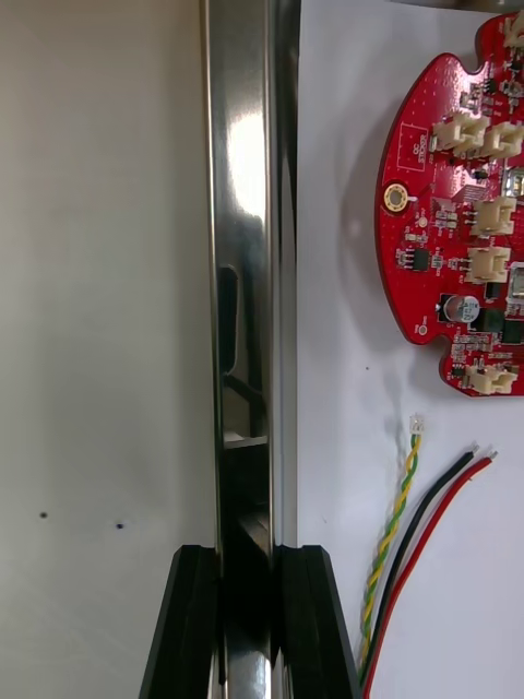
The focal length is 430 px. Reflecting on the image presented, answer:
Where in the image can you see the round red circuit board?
(437, 252)

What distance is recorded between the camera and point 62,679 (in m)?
0.130

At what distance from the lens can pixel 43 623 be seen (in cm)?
12.7

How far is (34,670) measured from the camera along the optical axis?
12.8 cm

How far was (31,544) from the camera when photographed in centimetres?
12.3

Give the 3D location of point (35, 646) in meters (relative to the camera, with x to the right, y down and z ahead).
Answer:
(-0.065, 0.089, 0.127)

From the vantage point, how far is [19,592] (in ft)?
0.405

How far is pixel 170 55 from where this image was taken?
0.366 feet

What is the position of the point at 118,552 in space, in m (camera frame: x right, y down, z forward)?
(-0.040, 0.061, 0.129)

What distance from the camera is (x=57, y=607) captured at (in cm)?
12.7

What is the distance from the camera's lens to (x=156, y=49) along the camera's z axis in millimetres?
111

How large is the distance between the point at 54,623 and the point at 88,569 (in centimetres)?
1.9
